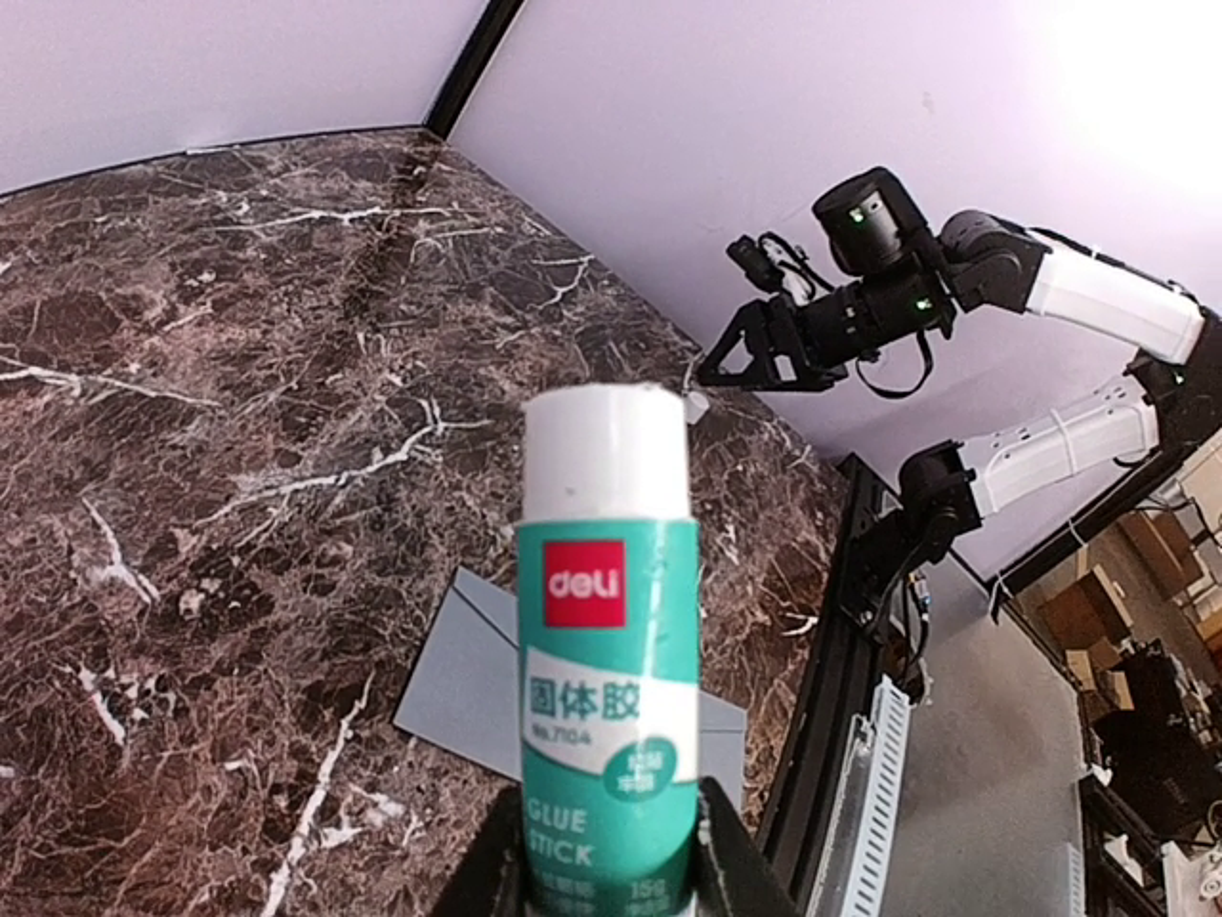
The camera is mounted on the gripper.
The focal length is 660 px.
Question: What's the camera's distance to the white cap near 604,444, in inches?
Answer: Roughly 3.0 inches from the viewpoint.

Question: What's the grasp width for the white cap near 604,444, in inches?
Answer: Just about 0.8 inches.

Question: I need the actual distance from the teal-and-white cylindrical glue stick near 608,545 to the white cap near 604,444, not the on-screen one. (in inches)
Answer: Approximately 0.5 inches.

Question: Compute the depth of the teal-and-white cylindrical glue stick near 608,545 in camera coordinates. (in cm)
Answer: Close to 7.4 centimetres.

